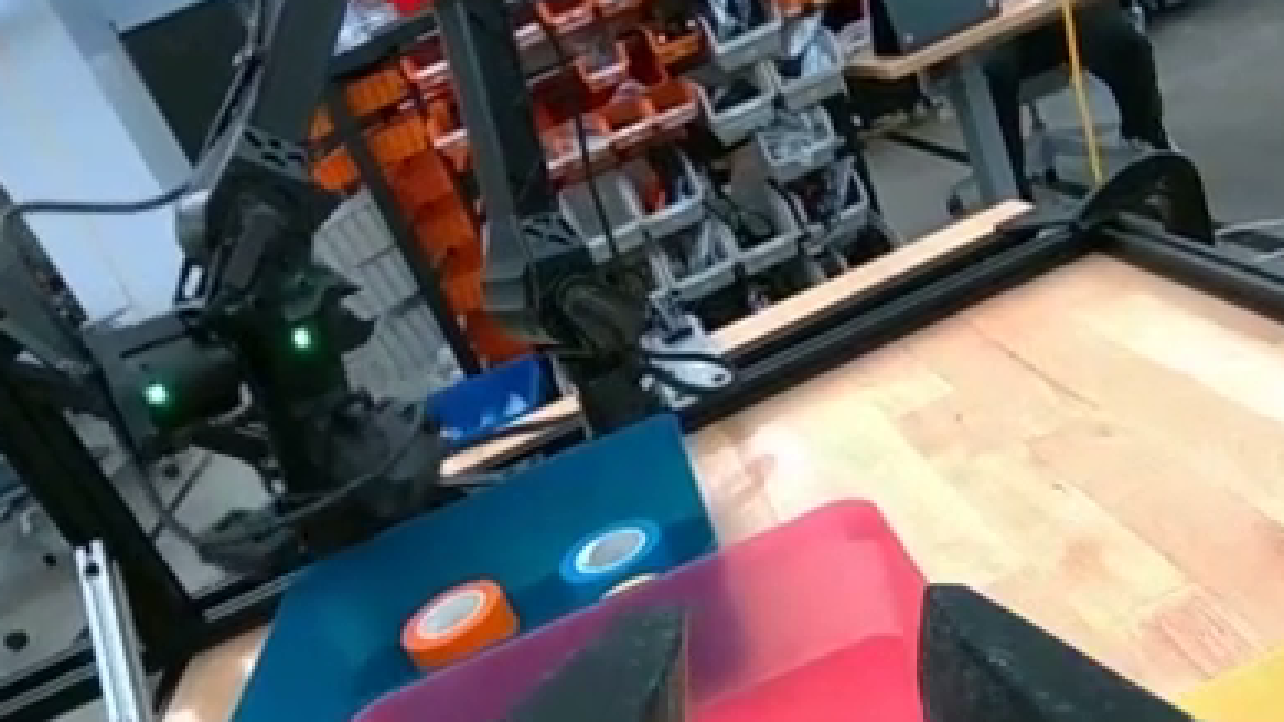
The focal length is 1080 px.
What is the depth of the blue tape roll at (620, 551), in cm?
60.1
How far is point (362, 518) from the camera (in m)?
0.643
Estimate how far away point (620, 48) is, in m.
2.422
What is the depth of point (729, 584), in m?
0.478
